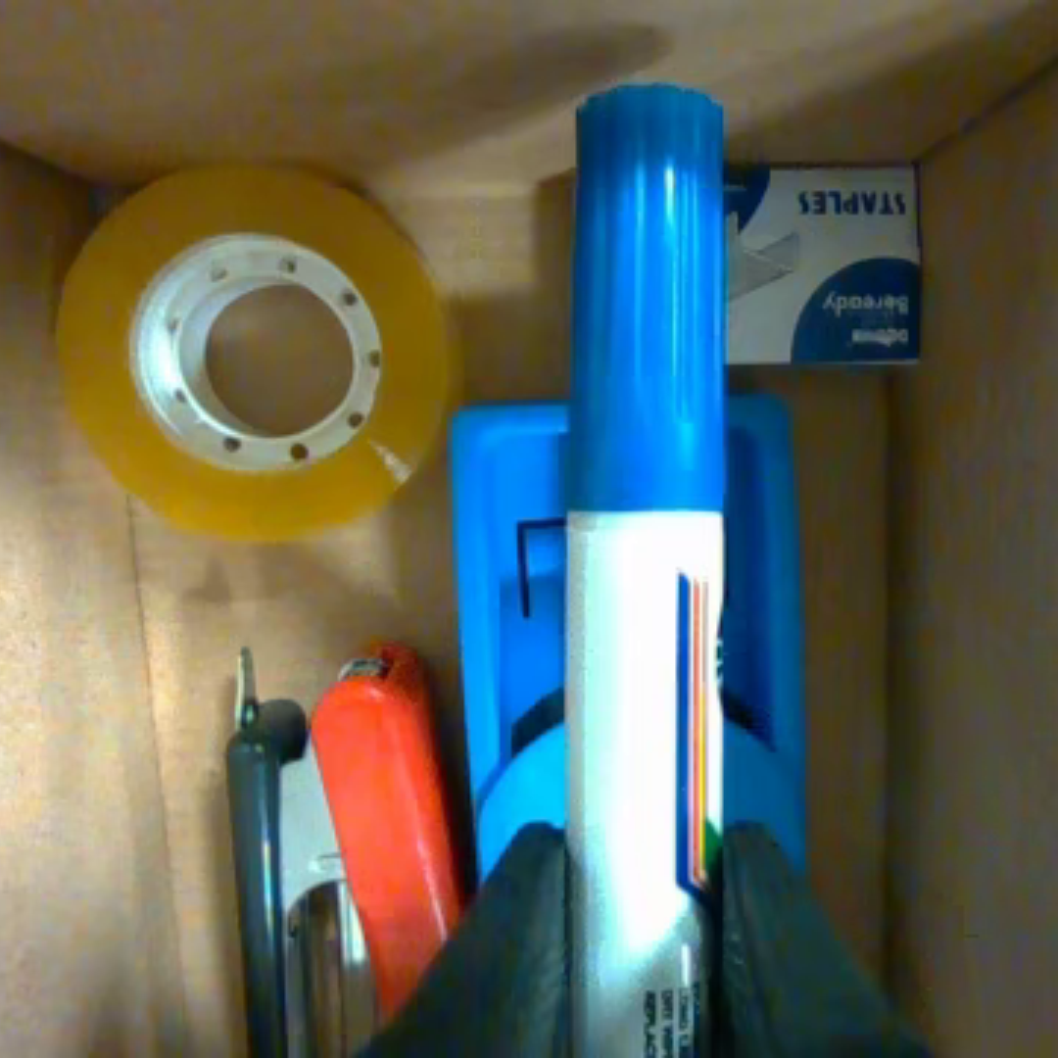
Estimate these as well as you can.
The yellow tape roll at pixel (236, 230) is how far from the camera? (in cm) about 13.7 centimetres
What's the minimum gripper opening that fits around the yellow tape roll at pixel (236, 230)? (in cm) about 5.6 centimetres
